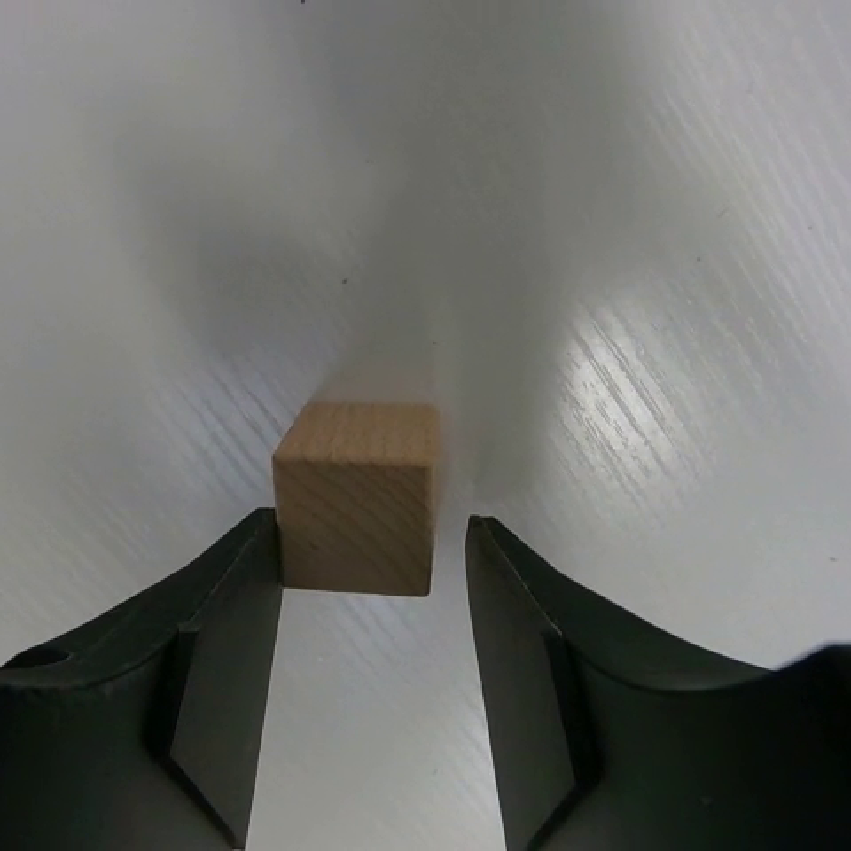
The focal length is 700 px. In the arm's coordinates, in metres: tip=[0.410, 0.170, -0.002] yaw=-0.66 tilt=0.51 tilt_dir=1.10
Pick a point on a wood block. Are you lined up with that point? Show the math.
Wood block: at (355, 465)
Where the gripper would land: (368, 535)
Gap right in the image ≈ -0.001 m
Gap up in the image ≈ 0.021 m
Image right, in the arm's axes = (cos(yaw), sin(yaw)) = (cos(-0.66), sin(-0.66)) = (0.790, -0.613)
Image up, in the arm's axes = (-sin(yaw), cos(yaw)) = (0.613, 0.790)
Move = gap right × image right + gap up × image up = -0.001 × (0.790, -0.613) + 0.021 × (0.613, 0.790) = (0.012, 0.017) m
Target = tip + move = (0.410, 0.170) + (0.012, 0.017) = (0.422, 0.187) m
Distance to move = √(0.012² + 0.017²) = 0.021 m
Lined up (within 0.02 m)? 0.021 ≥ 0.02, so no
